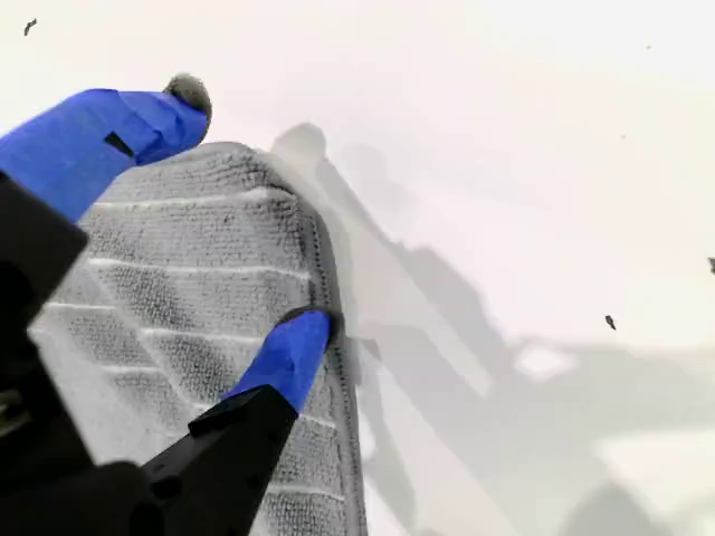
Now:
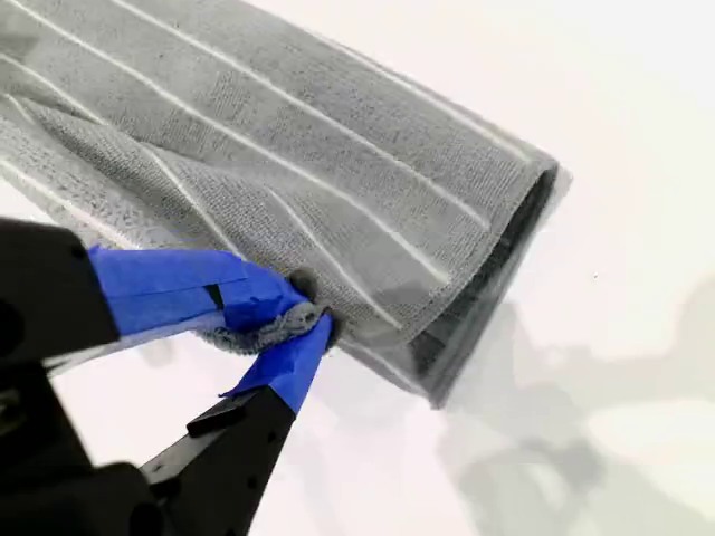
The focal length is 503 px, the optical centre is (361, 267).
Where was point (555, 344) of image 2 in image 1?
out of view
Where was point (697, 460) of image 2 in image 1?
out of view
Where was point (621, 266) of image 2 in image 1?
out of view
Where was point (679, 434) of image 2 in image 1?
out of view
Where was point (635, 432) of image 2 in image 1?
out of view
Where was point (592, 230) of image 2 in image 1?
out of view
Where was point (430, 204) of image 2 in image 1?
out of view
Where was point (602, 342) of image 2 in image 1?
out of view
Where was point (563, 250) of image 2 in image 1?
out of view
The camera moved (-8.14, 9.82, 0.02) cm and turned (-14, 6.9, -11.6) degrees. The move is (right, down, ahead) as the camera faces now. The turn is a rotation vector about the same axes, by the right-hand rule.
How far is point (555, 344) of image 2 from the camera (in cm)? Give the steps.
In image 1: out of view, so can't triangulate
Depth by eye ≈ 18.4 cm
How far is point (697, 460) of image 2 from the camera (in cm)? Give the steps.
In image 1: out of view, so can't triangulate
Depth by eye ≈ 16.0 cm
